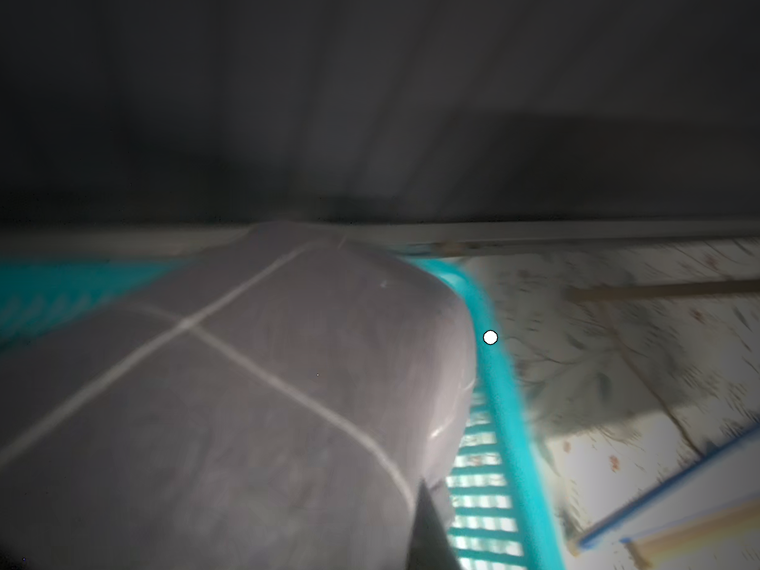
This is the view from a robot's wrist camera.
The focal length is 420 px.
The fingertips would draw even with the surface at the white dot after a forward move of 142 mm.
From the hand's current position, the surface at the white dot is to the right.
